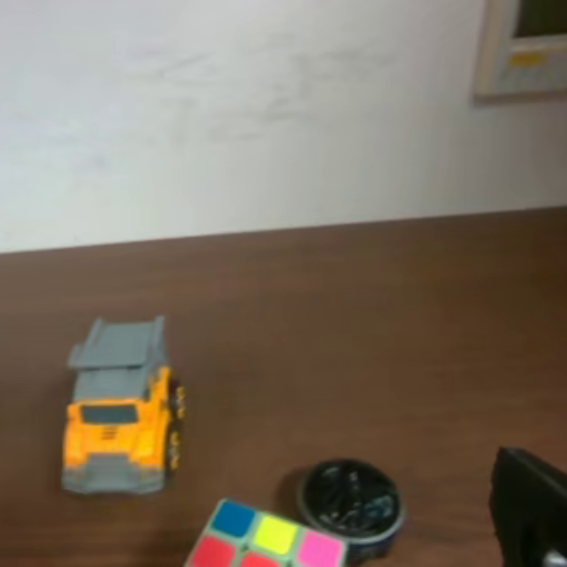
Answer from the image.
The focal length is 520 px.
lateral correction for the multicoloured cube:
18 mm right
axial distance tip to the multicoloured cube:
75 mm
